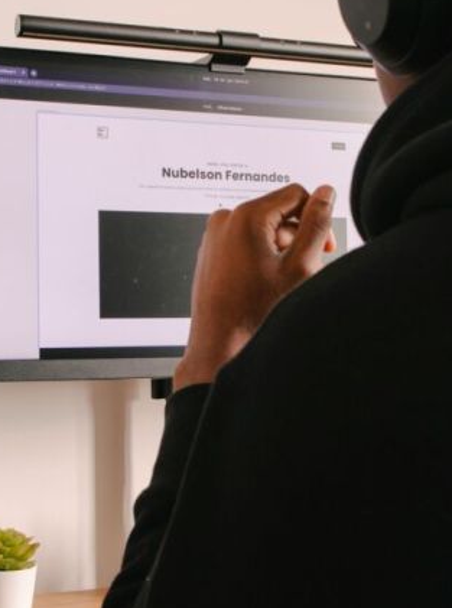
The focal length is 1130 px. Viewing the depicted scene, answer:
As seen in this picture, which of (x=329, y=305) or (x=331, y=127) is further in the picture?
(x=331, y=127)

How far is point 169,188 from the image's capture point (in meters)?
1.24

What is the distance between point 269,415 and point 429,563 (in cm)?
9

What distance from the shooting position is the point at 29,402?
131 centimetres

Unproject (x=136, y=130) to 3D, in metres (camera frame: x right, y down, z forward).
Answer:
(-0.10, -0.19, 1.22)

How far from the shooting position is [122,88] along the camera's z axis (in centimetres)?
122

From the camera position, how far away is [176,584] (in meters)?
0.52

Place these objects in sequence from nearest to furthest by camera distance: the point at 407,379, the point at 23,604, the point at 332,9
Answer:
the point at 407,379
the point at 23,604
the point at 332,9

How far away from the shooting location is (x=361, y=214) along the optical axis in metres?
0.59

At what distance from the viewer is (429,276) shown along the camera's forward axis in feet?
1.54

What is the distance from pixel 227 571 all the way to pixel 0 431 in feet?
2.75

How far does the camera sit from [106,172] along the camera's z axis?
3.94 feet

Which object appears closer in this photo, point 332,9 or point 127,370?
point 127,370

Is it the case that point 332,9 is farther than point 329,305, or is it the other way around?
point 332,9

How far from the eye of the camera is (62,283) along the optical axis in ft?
3.86

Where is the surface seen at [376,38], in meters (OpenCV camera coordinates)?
(0.08, -0.15, 0.64)

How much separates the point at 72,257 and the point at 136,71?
0.22 m

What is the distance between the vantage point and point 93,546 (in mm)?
1338

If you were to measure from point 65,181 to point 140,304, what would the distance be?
0.16 metres

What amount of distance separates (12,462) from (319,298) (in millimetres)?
876

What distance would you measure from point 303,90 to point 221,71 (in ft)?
0.34

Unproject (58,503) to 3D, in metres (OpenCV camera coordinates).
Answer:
(-0.20, 0.23, 1.32)

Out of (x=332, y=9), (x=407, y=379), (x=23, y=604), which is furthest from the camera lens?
(x=332, y=9)
